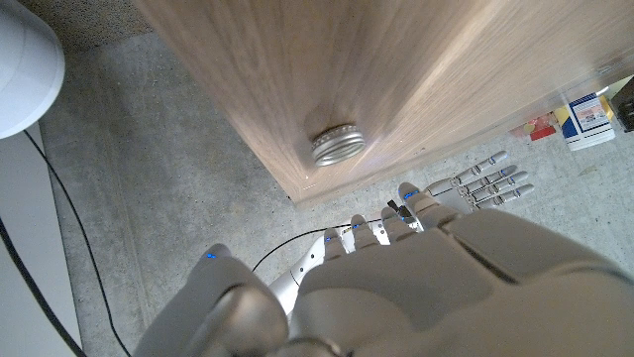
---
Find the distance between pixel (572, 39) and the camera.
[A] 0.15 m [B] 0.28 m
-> A
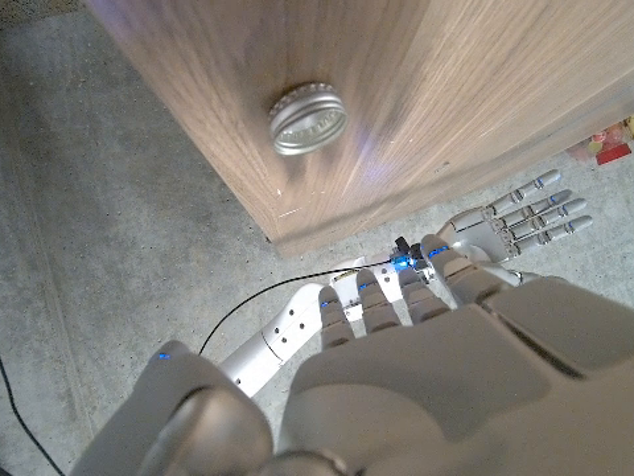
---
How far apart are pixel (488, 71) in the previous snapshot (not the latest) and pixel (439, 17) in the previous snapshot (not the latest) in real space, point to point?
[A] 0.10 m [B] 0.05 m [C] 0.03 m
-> A
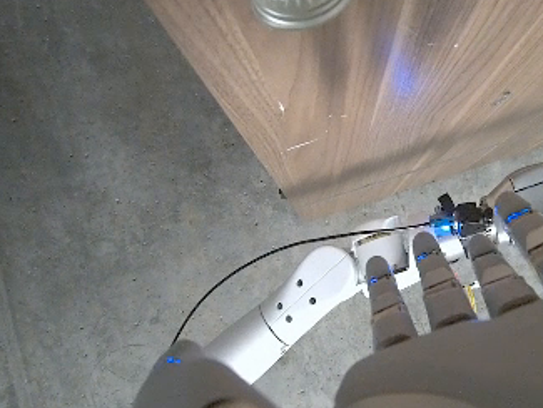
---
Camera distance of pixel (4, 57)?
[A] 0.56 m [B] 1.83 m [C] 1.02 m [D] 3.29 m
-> C
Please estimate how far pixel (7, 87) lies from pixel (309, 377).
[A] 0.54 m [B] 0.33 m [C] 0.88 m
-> C
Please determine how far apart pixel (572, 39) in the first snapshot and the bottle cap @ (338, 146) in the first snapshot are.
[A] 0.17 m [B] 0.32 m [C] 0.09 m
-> A
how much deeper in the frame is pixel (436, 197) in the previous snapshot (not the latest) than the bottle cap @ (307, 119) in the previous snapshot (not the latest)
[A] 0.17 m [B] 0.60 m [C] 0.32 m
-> B
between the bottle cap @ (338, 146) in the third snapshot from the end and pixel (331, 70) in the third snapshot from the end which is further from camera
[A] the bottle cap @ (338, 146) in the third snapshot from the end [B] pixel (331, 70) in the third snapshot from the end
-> A
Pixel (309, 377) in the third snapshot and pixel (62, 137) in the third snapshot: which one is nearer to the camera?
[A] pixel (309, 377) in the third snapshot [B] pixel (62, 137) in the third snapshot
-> A
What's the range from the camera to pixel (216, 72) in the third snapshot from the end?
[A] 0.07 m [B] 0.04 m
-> A
